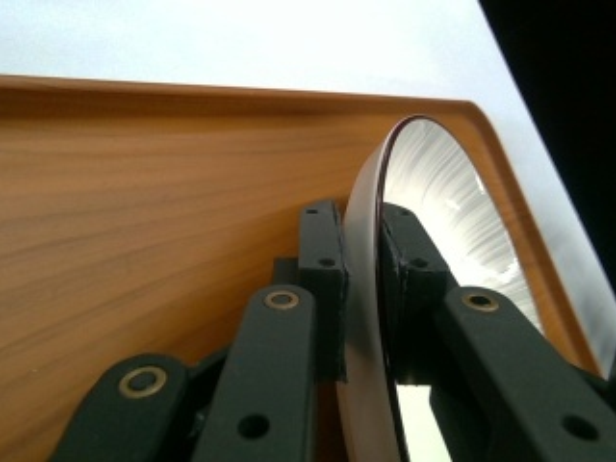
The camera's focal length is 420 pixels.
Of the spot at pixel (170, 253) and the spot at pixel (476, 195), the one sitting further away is the spot at pixel (476, 195).
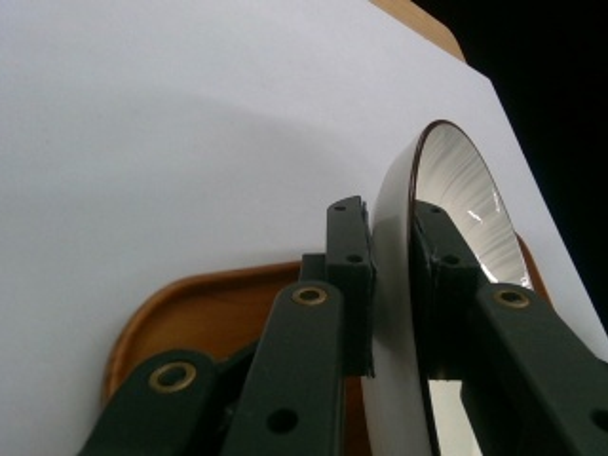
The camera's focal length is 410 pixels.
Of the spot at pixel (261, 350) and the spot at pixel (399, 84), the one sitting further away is the spot at pixel (399, 84).
